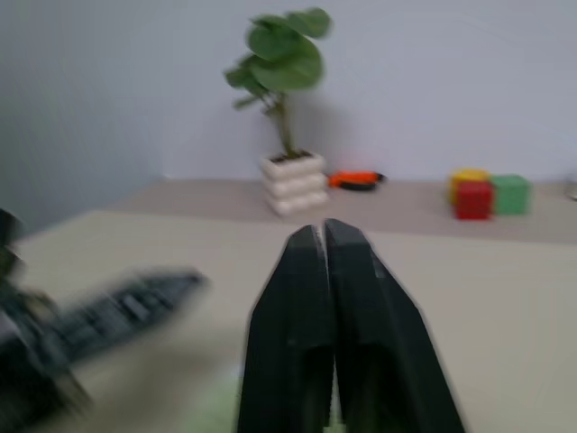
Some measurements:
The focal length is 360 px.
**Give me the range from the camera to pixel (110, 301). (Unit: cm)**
Roughly 16.9 cm.

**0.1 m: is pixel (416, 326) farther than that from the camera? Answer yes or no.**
No.

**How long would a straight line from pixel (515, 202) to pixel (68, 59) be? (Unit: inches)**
Roughly 36.7 in.

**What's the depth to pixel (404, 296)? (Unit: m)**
Roughly 0.067 m.

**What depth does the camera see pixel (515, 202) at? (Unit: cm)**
Roughly 42.3 cm.

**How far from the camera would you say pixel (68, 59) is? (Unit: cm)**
Roughly 81.0 cm.

